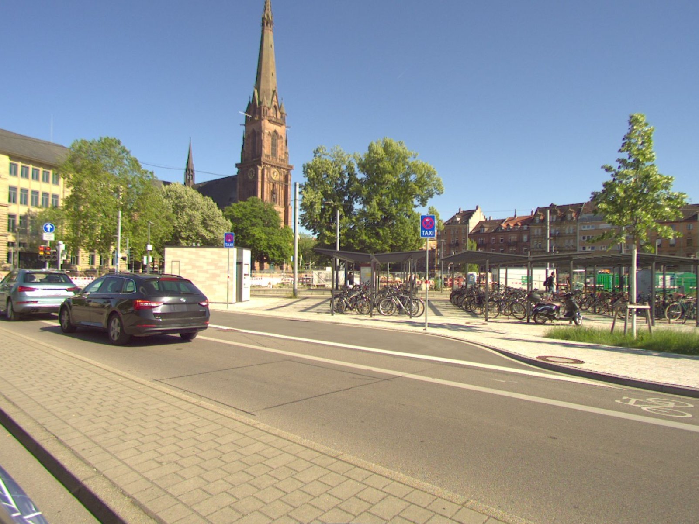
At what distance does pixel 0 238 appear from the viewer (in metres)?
65.8

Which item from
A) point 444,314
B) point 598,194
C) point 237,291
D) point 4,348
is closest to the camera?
point 4,348

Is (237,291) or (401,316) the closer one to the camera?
(401,316)

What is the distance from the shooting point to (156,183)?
2628 inches

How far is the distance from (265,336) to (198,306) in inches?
104

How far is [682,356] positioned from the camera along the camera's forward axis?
29.1 ft

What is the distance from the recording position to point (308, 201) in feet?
199

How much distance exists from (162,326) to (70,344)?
6.83 feet

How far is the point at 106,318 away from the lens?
8928 mm

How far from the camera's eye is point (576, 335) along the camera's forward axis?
1166 cm

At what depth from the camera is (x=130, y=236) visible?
62634 mm

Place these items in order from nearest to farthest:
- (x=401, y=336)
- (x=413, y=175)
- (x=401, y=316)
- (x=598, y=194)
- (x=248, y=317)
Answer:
(x=401, y=336) < (x=598, y=194) < (x=248, y=317) < (x=401, y=316) < (x=413, y=175)

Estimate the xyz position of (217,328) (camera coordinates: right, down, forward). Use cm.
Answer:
(-388, 190, 1274)

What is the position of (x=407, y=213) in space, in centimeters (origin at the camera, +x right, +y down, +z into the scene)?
(800, -644, 5985)

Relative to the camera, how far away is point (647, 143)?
11533mm

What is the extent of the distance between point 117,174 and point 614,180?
2749 inches

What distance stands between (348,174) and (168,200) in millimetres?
30896

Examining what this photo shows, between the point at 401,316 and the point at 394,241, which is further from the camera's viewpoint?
the point at 394,241

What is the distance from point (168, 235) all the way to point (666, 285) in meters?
70.8

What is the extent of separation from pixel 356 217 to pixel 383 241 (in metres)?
6.46

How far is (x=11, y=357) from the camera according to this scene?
22.4 feet

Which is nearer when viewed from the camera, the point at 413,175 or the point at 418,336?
the point at 418,336

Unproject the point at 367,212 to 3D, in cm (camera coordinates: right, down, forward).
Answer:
(231, -629, 5740)
